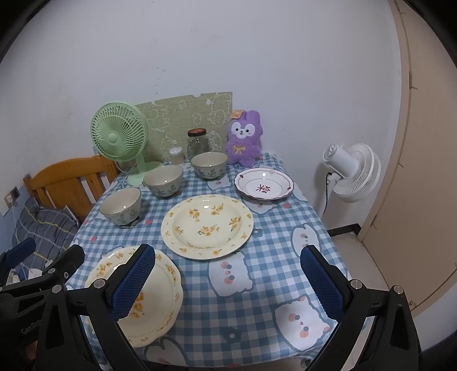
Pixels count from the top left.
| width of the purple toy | 12 centimeters |
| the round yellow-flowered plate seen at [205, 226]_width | 20 centimeters |
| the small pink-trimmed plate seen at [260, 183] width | 17 centimeters |
